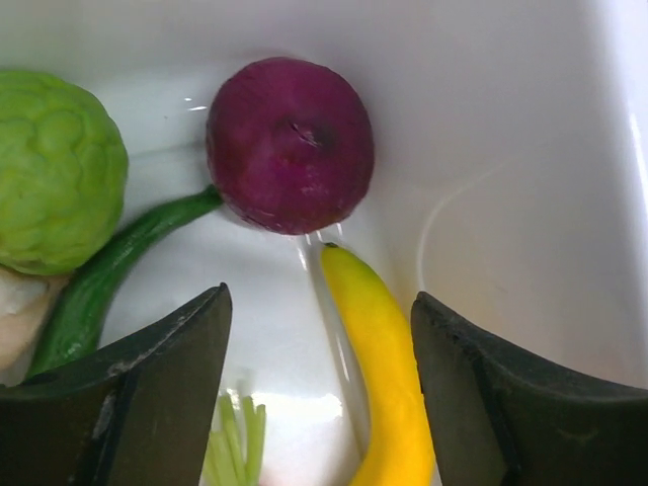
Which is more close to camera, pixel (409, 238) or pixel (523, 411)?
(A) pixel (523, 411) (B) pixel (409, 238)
(A)
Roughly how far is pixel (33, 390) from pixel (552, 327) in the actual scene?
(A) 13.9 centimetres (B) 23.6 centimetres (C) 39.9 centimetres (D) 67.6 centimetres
(A)
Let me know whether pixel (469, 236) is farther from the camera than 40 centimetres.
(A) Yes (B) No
(B)
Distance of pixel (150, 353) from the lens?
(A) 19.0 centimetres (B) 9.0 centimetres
(B)
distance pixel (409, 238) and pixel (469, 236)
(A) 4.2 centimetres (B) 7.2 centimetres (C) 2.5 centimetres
(A)
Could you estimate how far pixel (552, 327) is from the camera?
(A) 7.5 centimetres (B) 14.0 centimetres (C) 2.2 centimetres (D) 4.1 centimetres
(B)
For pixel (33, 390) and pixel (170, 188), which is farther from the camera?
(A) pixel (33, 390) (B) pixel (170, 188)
(B)
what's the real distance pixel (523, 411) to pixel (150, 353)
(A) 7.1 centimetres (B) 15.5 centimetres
(A)
